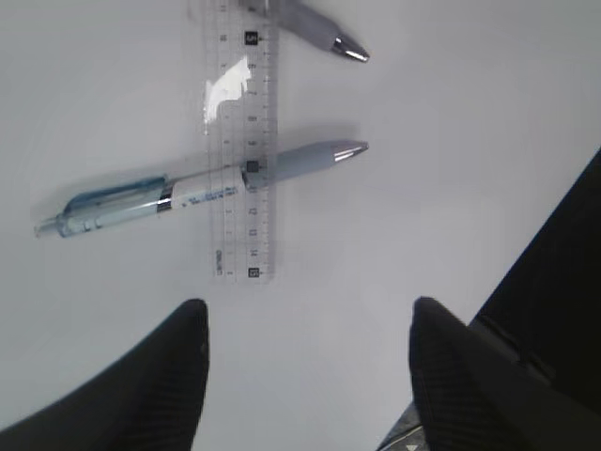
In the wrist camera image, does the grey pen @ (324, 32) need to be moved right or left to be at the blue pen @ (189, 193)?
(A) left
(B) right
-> (A)
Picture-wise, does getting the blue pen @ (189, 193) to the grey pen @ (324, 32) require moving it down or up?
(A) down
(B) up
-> (B)
